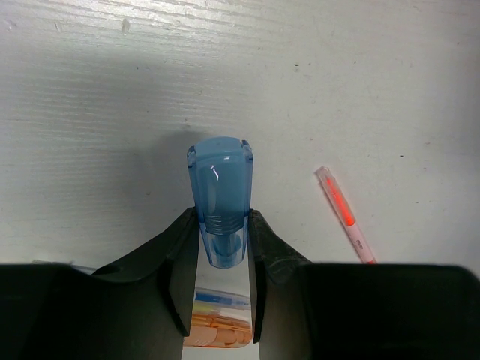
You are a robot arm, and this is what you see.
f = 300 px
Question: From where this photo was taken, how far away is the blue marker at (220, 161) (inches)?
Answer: 4.5 inches

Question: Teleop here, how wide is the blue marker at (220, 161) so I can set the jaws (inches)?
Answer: 1.0 inches

